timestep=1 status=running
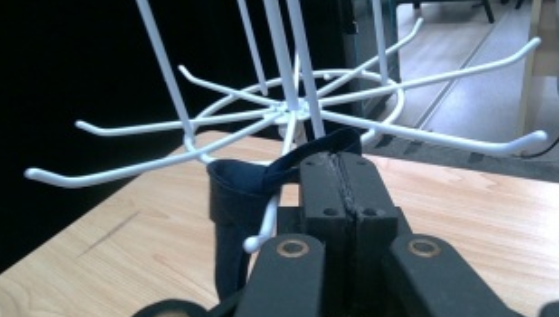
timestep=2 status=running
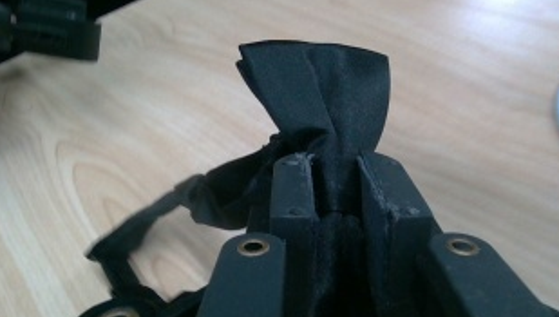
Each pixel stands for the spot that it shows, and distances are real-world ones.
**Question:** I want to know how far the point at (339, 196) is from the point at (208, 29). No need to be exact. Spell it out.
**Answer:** twenty-five centimetres

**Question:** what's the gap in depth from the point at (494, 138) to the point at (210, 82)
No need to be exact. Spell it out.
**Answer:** eight centimetres

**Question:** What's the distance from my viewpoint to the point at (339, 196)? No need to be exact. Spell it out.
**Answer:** ten centimetres

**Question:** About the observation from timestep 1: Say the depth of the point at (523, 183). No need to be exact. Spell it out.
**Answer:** thirty-nine centimetres

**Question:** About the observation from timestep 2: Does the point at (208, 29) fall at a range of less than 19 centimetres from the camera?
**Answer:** nope

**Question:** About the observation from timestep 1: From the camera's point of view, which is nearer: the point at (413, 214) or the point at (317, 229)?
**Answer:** the point at (317, 229)

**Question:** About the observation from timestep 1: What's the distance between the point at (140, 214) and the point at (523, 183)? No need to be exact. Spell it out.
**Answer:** forty-four centimetres

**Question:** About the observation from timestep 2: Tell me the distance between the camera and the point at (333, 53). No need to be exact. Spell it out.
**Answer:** eleven centimetres

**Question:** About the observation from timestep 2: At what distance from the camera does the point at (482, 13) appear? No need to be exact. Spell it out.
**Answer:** twenty-six centimetres

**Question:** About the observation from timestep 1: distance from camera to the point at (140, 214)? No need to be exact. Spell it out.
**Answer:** fifty centimetres

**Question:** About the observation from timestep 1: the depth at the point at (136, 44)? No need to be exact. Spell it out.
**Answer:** one hundred twenty-eight centimetres

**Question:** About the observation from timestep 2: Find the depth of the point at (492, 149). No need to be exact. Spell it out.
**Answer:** eighteen centimetres

